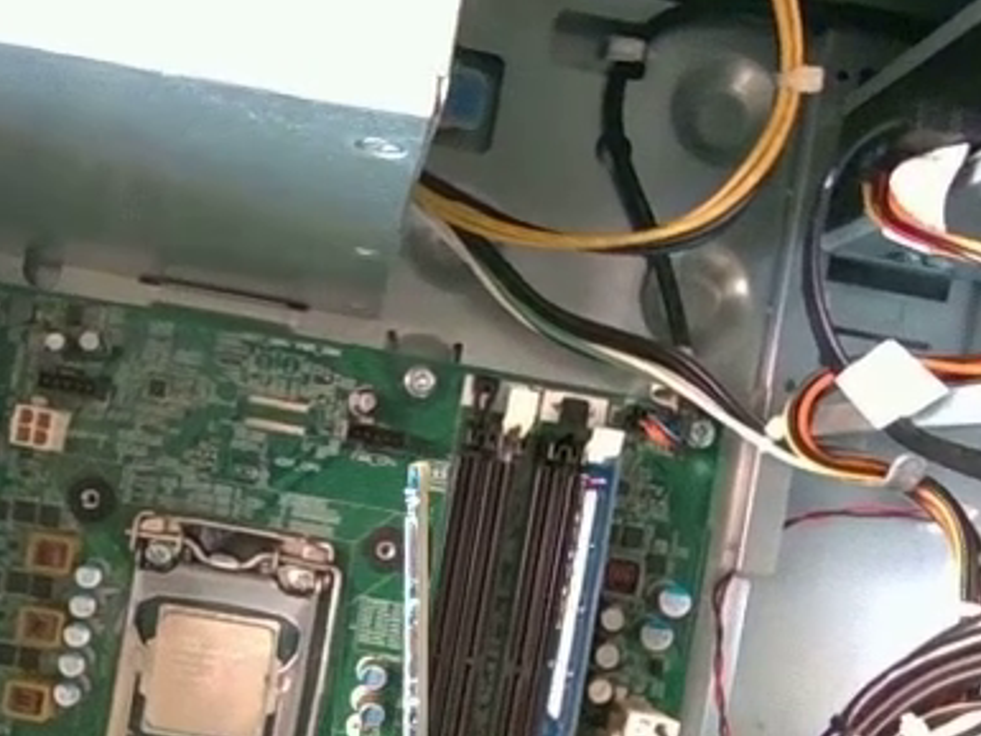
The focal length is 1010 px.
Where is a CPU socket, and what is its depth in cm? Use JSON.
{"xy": [225, 630], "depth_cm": 25.0}
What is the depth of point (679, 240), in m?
0.218
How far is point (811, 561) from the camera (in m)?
0.275
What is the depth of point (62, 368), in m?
0.251
